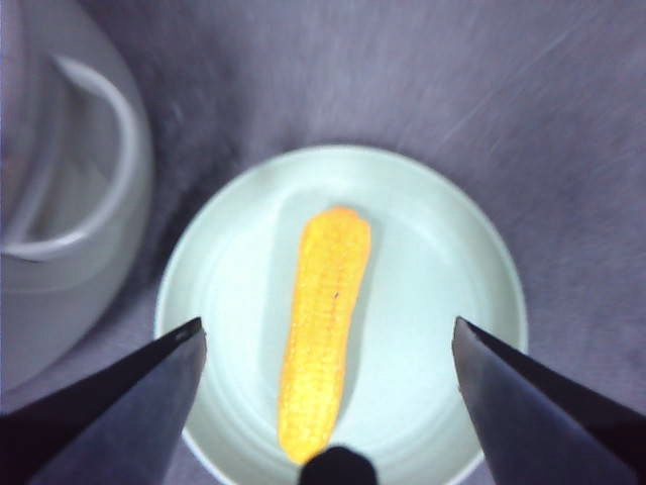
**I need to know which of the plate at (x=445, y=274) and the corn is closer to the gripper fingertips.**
The fingertips lie closer to one of the plate and the corn: the corn.

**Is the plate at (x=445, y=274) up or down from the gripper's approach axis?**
In the gripper frame, pointing straight at the plate at (x=445, y=274) requires the gripper to move down.

